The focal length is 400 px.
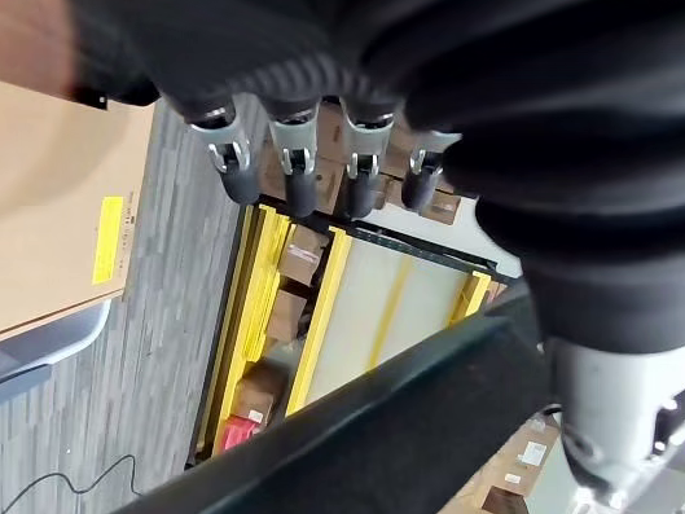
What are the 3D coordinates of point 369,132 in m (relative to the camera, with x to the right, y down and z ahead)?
(0.010, -0.045, 0.155)

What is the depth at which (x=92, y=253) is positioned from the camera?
1.436ft

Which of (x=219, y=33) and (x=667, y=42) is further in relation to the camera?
(x=219, y=33)

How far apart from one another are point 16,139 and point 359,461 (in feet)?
1.166

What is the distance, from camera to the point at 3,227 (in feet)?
1.045

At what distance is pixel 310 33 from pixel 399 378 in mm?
86

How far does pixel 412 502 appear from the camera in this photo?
0.088m

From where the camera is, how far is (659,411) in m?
0.074

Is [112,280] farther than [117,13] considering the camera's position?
Yes

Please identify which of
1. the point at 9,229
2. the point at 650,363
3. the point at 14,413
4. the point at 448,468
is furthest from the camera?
the point at 14,413

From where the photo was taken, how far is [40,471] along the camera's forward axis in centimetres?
117.4

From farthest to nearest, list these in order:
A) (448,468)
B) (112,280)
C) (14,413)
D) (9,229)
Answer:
1. (14,413)
2. (112,280)
3. (9,229)
4. (448,468)

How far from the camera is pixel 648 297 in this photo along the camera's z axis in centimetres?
6.0

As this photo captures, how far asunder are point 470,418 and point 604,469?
0.113 feet

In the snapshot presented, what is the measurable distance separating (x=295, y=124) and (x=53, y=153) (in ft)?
0.947

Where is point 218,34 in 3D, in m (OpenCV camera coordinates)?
(-0.022, -0.040, 0.077)

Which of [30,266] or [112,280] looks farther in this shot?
[112,280]

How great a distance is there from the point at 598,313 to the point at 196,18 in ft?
0.273

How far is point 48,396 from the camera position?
1132mm

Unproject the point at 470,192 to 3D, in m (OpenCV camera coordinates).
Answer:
(0.022, -0.011, 0.072)

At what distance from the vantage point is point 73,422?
126.6 centimetres

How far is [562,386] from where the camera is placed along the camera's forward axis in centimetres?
8.2

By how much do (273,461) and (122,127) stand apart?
1.397 ft
